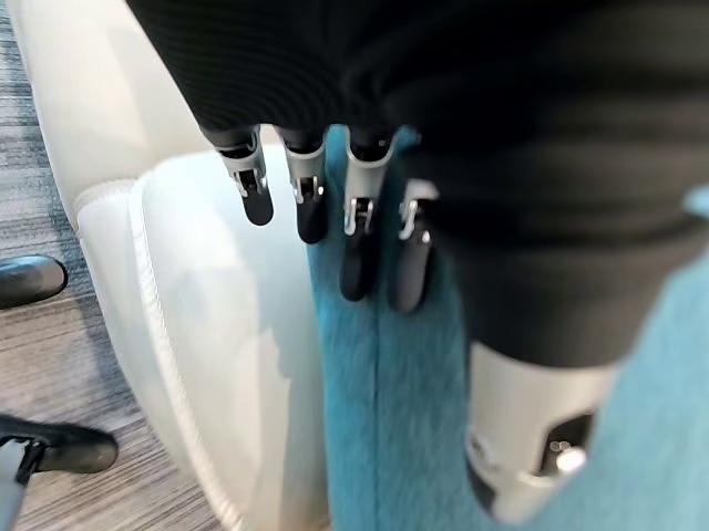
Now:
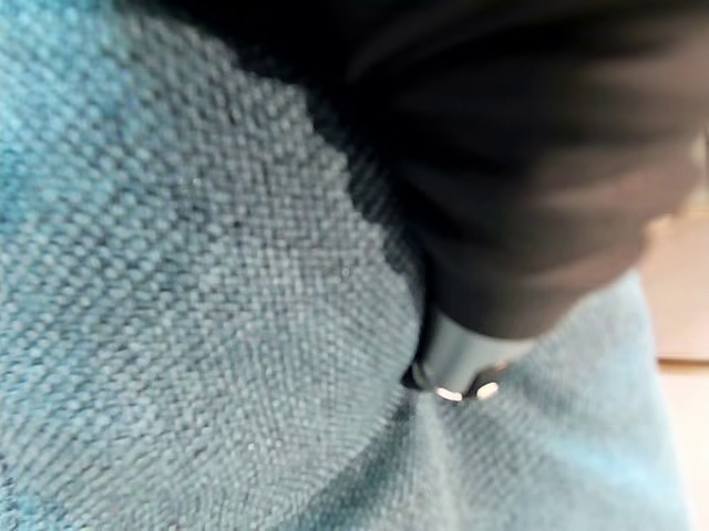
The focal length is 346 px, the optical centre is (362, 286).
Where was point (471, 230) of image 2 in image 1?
moved
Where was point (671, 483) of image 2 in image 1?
out of view
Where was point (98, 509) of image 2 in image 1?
out of view
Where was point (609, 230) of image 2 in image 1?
moved
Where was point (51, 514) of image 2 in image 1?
out of view
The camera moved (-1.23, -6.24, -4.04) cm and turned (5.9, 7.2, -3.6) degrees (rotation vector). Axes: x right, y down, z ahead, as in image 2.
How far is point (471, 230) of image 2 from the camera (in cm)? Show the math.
Match in image 1: it moved, so can't triangulate
Depth by eye ≈ 6.6 cm
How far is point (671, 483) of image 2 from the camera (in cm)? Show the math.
Match in image 1: out of view, so can't triangulate
Depth by eye ≈ 13.2 cm
